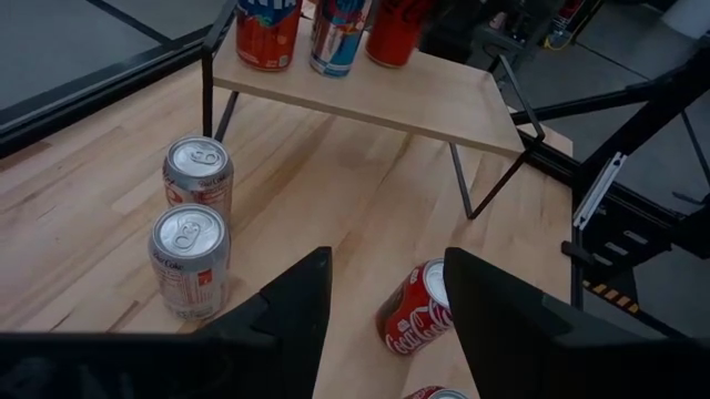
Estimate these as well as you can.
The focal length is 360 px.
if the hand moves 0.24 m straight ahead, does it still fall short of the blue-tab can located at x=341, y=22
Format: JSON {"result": true}
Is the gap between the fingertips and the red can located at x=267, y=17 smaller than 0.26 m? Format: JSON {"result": false}
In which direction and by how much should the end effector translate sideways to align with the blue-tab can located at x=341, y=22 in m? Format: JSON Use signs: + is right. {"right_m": -0.029}
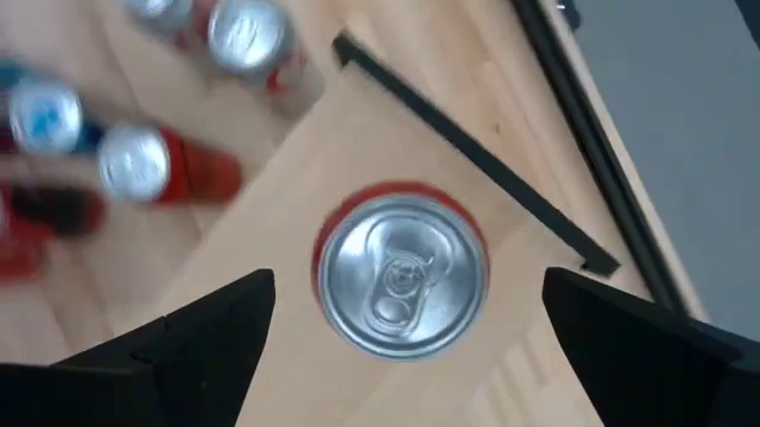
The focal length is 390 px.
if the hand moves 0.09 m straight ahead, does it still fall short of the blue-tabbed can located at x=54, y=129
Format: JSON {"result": true}
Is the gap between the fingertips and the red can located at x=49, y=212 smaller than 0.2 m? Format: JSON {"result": false}
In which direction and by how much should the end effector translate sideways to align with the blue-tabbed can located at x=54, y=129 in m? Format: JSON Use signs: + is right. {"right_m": -0.238}
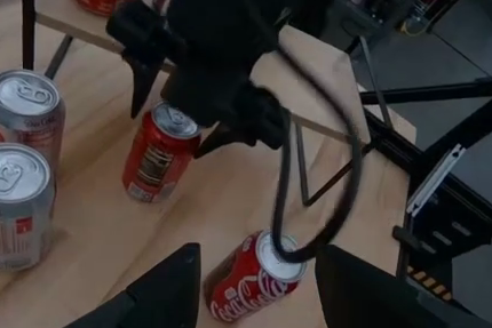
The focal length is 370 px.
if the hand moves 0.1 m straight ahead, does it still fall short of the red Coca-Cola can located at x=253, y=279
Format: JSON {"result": true}
